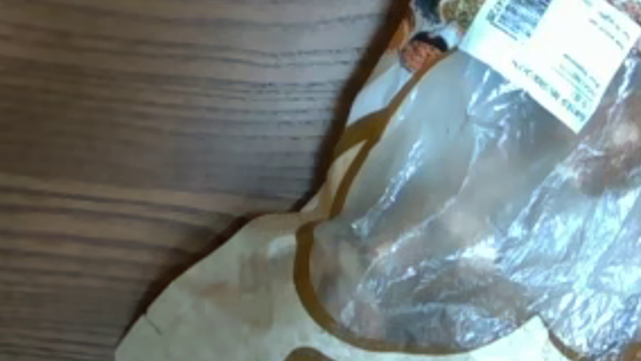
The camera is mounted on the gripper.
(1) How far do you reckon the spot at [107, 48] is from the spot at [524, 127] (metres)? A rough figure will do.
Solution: Around 0.14 metres
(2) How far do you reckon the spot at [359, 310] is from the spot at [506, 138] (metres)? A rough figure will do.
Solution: Around 0.07 metres
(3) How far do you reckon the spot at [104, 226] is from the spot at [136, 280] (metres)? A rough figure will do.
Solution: Around 0.02 metres
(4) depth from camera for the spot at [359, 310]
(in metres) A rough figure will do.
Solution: Around 0.22 metres
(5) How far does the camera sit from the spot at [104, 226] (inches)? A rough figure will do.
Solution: Around 10 inches
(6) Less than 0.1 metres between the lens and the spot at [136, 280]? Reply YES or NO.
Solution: NO
